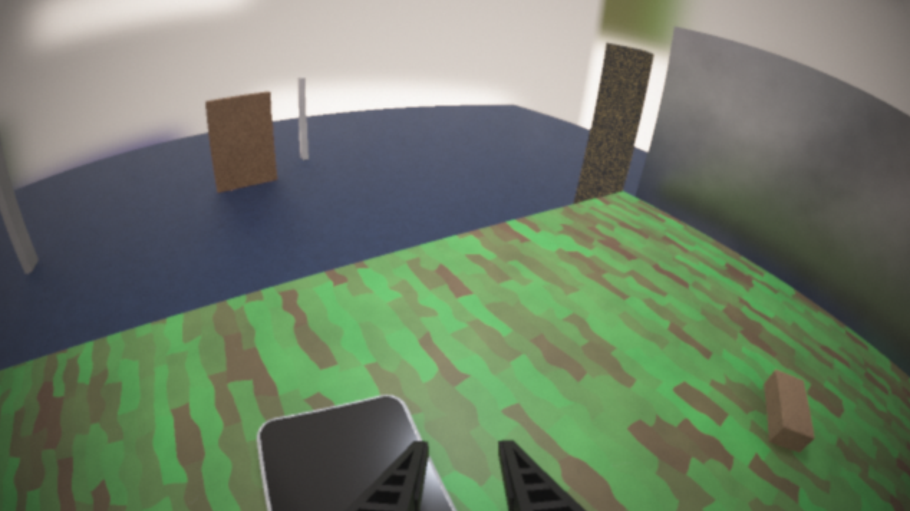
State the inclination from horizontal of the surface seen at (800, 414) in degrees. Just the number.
0
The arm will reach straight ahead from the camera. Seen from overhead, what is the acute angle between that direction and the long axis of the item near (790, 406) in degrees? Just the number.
28
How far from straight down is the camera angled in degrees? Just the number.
58
